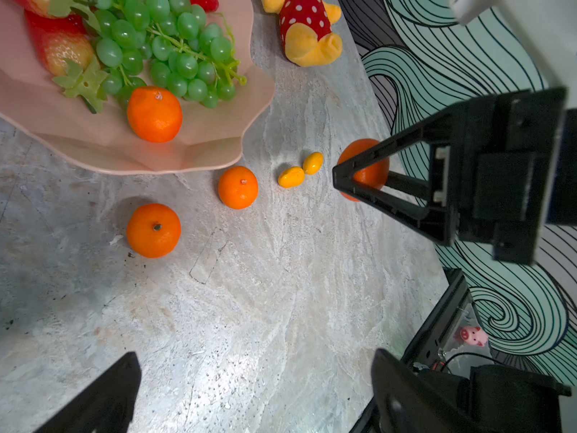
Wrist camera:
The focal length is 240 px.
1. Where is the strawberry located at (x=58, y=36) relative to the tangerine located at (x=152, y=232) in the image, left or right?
left
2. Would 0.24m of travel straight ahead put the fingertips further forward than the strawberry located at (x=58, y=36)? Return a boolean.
true
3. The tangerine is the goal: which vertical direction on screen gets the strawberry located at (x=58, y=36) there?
down
